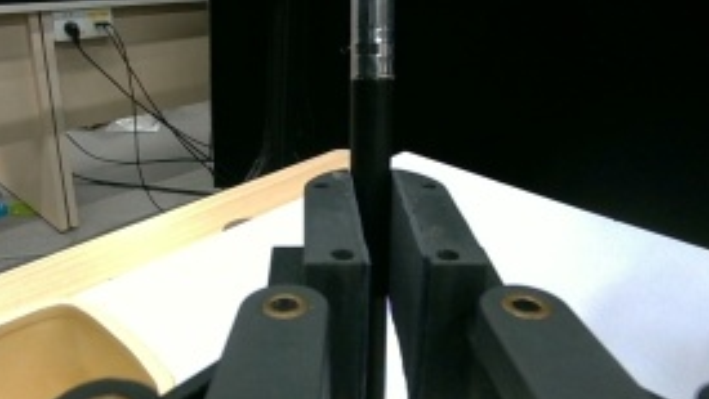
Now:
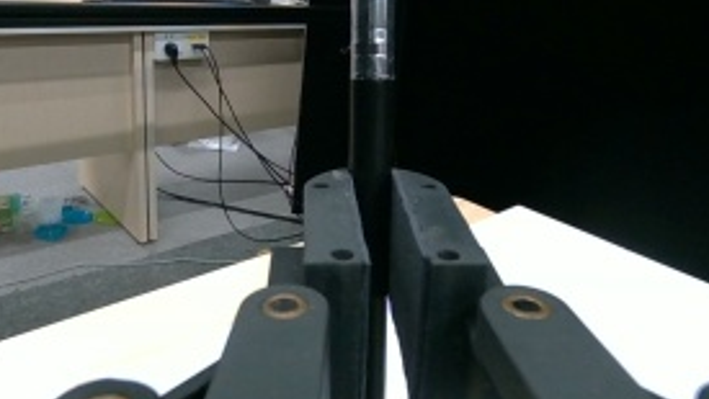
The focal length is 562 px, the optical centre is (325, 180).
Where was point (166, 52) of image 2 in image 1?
[66, 32]
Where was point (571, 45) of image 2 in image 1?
[463, 1]
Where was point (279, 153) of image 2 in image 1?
[200, 130]
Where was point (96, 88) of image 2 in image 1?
out of view
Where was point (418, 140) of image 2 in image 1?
[331, 104]
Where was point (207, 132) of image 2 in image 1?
[120, 112]
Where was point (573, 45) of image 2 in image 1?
[465, 0]
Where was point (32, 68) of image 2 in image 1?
out of view
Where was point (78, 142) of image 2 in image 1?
out of view
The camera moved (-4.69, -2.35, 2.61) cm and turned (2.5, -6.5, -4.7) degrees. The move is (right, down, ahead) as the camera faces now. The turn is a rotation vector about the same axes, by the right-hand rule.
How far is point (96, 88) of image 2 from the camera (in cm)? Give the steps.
Match in image 1: out of view, so can't triangulate
Depth by eye ≈ 156.0 cm
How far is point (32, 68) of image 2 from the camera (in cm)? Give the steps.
Match in image 1: out of view, so can't triangulate
Depth by eye ≈ 144.5 cm
